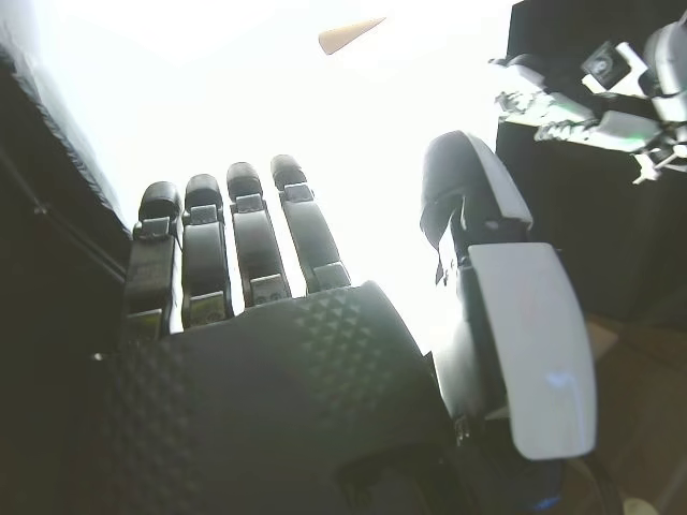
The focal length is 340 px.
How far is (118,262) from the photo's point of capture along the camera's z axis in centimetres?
33.4

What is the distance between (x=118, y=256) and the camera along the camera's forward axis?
334 millimetres
